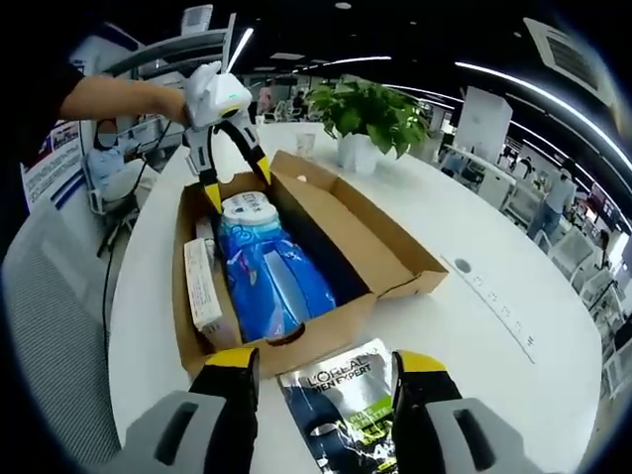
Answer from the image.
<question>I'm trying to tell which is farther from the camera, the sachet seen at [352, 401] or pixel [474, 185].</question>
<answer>Pixel [474, 185].</answer>
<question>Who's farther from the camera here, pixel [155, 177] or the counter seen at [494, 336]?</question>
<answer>Pixel [155, 177].</answer>
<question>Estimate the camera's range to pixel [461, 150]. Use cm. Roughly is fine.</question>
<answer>262 cm.</answer>
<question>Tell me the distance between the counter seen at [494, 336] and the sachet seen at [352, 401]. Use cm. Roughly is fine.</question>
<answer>25 cm.</answer>
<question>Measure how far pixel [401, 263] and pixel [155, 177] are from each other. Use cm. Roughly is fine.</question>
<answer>174 cm.</answer>
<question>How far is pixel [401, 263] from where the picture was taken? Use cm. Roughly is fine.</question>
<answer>30 cm.</answer>
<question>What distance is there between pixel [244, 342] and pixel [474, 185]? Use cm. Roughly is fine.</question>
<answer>417 cm.</answer>
